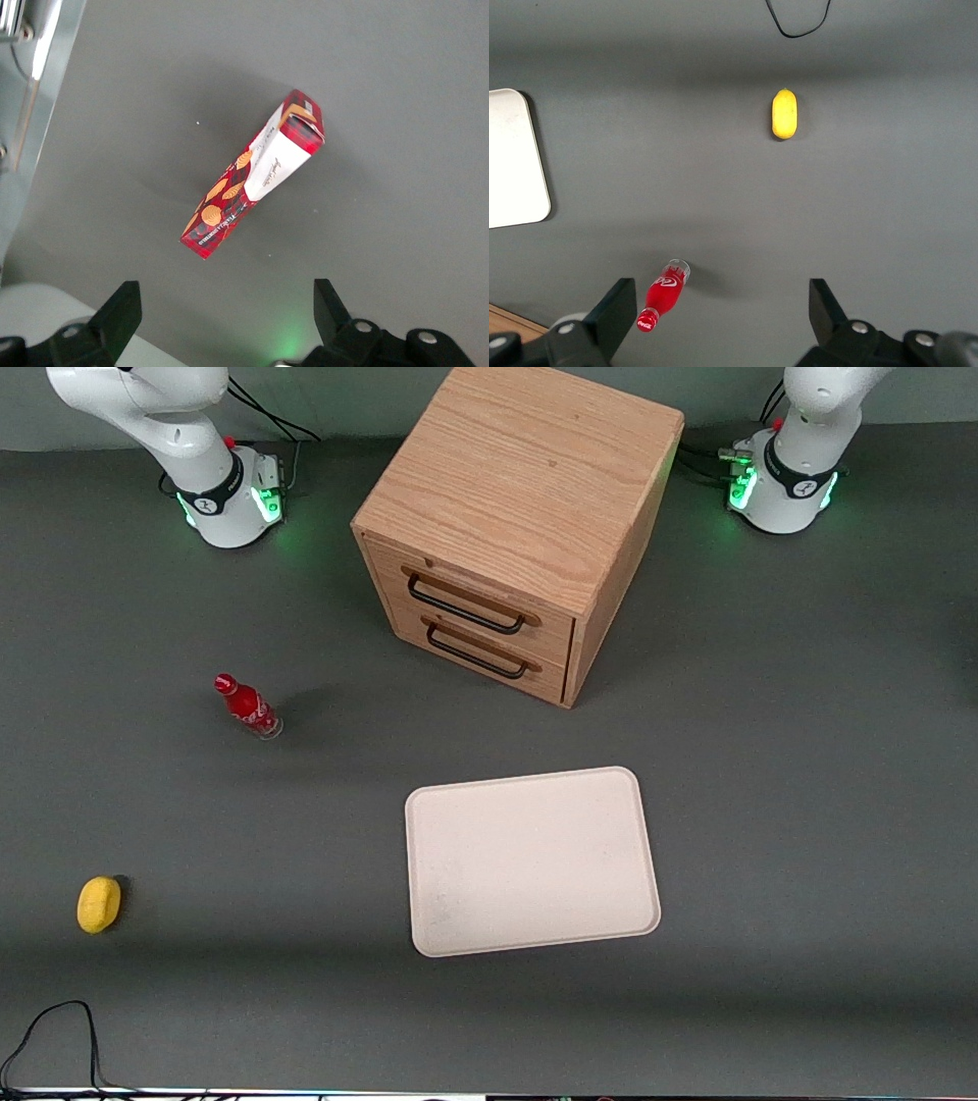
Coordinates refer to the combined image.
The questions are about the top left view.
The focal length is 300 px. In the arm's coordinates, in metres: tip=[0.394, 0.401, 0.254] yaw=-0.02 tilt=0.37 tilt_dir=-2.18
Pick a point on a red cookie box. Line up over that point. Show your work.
Red cookie box: pixel (253, 177)
Where the gripper would land: (264, 173)
Error right in the picture ≈ -0.011 m
Error up in the picture ≈ -0.005 m
Picture right, in the arm's axes = (cos(yaw), sin(yaw)) = (cos(-0.02), sin(-0.02)) = (1.000, -0.020)
Picture up, in the arm's axes = (-sin(yaw), cos(yaw)) = (0.020, 1.000)
Move = error right × picture right + error up × picture up = -0.011 × (1.000, -0.020) + (-0.005) × (0.020, 1.000) = (-0.011, -0.005) m
Target = tip + move = (0.394, 0.401) + (-0.011, -0.005) = (0.383, 0.396) m
Distance to move = √((-0.011)² + (-0.005)²) = 0.012 m
Already lined up (within 0.02 m)? 0.012 < 0.02, so yes
